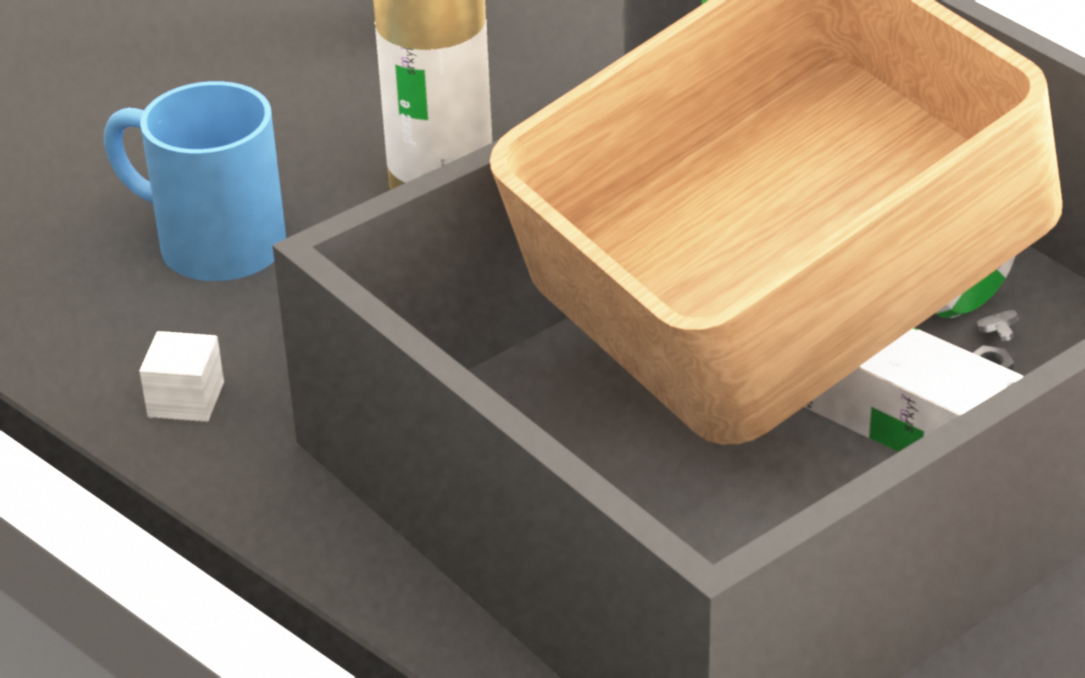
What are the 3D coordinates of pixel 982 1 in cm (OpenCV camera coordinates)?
(59.4, -45.6, 317.4)

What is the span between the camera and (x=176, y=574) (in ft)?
7.714

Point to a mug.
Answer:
[207, 188]

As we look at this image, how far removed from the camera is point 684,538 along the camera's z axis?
1.087 metres

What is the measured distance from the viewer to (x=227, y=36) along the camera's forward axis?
145.5 centimetres

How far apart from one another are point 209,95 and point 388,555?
0.308 m

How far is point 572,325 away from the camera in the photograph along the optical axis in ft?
3.983

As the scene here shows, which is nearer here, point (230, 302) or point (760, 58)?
point (760, 58)

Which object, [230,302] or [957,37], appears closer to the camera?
[957,37]

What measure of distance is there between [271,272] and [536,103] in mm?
214

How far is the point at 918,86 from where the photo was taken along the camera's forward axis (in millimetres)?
1137

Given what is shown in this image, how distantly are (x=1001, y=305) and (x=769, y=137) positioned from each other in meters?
0.160

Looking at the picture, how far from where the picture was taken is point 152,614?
7.570 ft

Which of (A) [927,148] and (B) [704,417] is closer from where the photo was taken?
(B) [704,417]

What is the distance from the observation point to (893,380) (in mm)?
1109

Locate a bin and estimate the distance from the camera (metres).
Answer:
[770,180], 1.141 metres

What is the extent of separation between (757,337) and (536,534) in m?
0.126

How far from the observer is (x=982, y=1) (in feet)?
10.415

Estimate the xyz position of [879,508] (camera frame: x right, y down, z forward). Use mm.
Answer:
(135, 68, 939)
